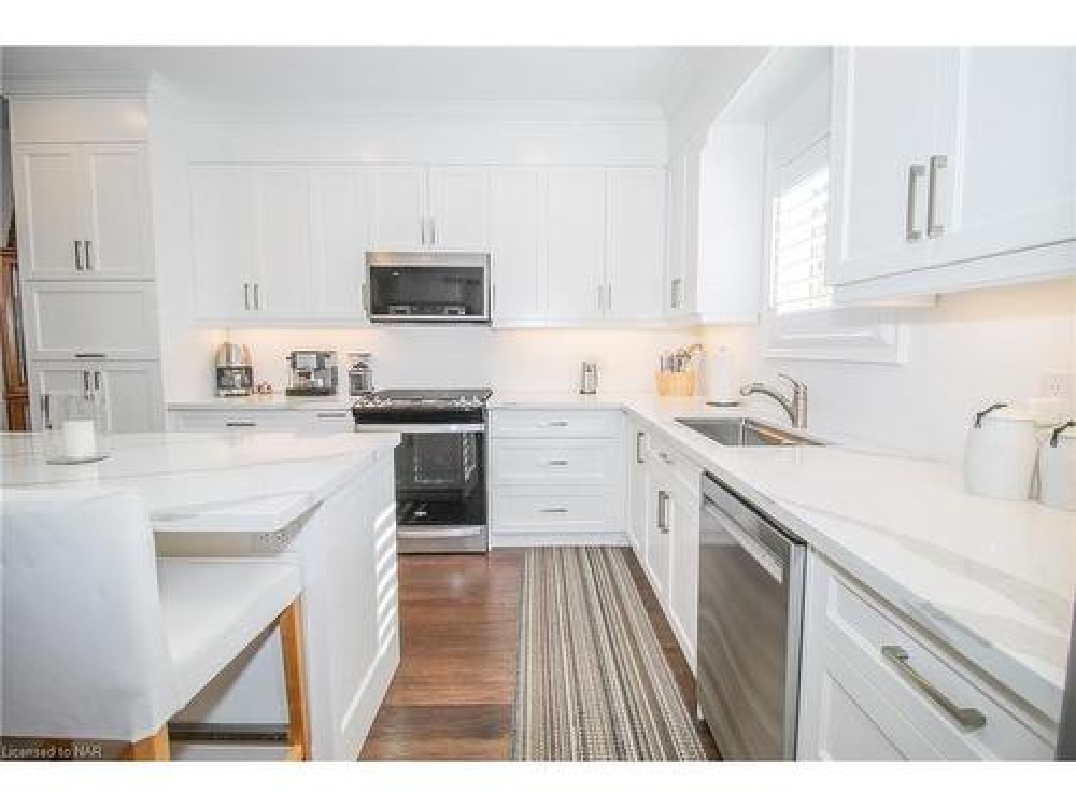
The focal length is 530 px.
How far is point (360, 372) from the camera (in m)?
3.561
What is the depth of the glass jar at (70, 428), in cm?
139.2
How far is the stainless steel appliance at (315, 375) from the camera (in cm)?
348.6
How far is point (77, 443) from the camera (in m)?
1.400
